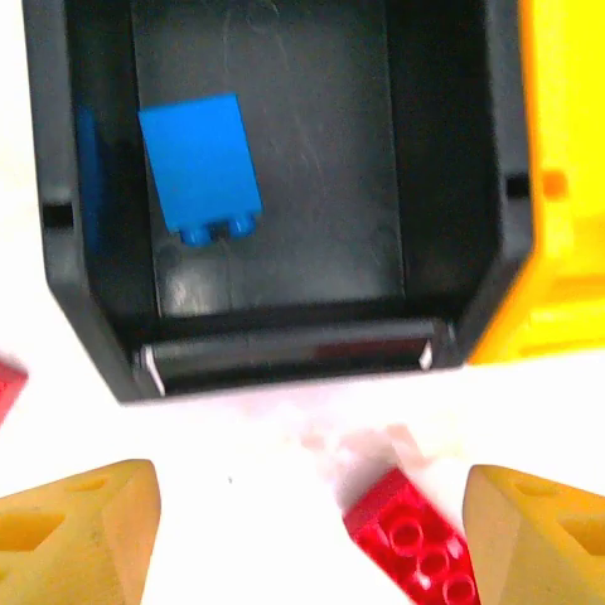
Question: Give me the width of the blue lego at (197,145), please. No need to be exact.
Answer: 3 cm

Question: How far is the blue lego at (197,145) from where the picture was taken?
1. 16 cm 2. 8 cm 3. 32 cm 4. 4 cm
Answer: 1. 16 cm

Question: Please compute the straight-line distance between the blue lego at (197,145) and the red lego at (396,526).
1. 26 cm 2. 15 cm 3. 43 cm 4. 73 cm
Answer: 2. 15 cm

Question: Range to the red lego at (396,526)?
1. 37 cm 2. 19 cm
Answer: 2. 19 cm

